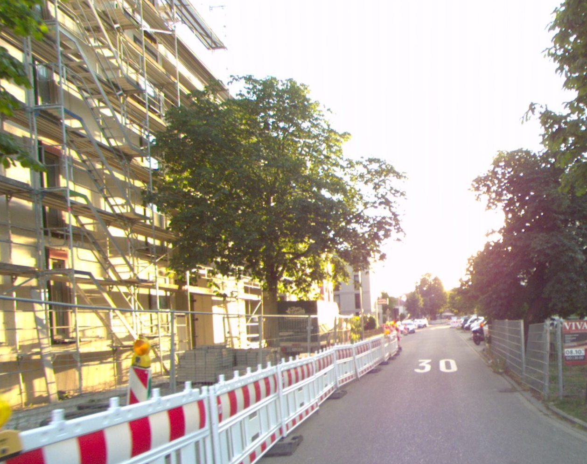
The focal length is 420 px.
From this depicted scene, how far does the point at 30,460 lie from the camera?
255 centimetres

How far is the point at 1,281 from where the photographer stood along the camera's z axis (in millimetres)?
13245

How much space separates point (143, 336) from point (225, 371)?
5.55 meters

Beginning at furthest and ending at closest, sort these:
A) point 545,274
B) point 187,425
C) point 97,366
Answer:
point 97,366 > point 545,274 > point 187,425

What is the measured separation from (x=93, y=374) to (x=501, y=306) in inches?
534

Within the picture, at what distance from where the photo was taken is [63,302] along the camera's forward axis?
14.7 meters

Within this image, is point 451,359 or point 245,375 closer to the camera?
point 245,375

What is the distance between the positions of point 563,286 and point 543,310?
3241mm

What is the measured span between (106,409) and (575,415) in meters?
10.1

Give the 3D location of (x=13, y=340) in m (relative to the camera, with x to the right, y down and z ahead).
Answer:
(-6.86, 2.97, 13.10)

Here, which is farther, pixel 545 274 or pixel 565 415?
pixel 545 274

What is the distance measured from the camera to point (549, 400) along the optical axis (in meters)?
6.51

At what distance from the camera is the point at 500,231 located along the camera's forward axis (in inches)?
521

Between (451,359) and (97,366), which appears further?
(451,359)

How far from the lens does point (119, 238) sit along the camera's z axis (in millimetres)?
17394

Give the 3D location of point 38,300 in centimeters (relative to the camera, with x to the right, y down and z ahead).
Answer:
(-593, 184, 1250)

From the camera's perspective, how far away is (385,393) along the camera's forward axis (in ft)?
32.2

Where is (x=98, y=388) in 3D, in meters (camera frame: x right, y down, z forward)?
(-5.93, 5.03, 15.04)

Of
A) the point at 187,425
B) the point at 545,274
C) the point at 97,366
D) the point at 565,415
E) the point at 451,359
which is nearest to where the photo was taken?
the point at 187,425

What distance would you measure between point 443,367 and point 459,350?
27.0ft

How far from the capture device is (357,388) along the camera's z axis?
36.8ft

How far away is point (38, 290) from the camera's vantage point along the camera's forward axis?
12.6 m

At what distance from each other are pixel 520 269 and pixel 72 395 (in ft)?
41.3
